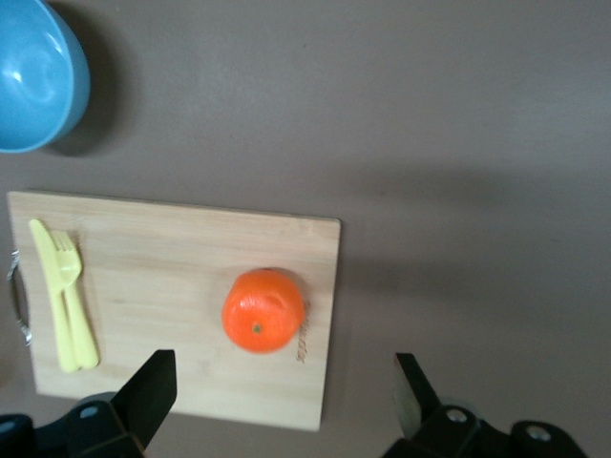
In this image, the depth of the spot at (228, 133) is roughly 34.3 cm.
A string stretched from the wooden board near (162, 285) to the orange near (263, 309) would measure 12.8 cm.
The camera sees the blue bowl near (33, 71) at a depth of 33.0 cm.
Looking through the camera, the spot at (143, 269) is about 37.3 cm away.
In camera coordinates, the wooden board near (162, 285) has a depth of 37.6 cm.
